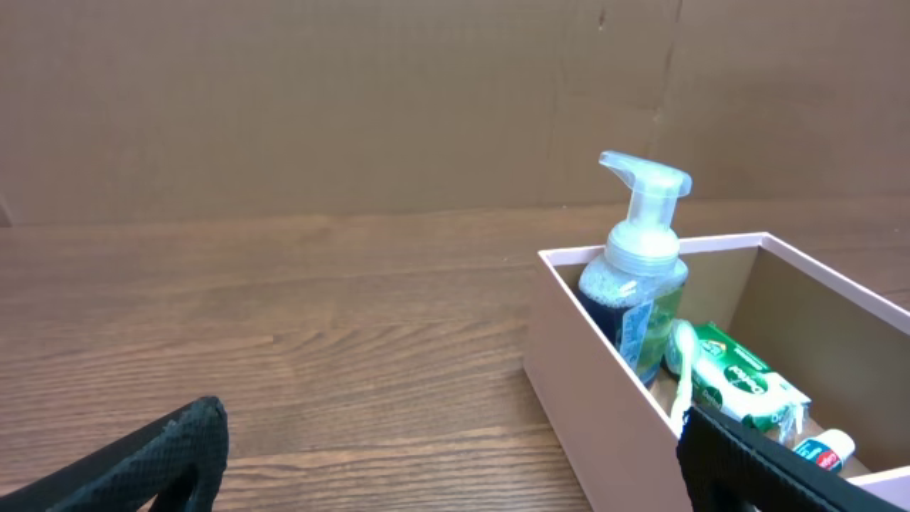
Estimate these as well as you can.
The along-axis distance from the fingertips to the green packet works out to 17.2 centimetres.
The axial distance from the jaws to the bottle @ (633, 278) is 17.4 centimetres.
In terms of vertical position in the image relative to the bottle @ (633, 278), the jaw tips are further down.
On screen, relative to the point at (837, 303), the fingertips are lower.
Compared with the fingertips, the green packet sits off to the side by 19.1 centimetres to the right.
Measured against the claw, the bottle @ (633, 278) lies right.
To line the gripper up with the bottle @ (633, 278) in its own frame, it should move 10.7 centimetres to the right and 6.1 centimetres down.
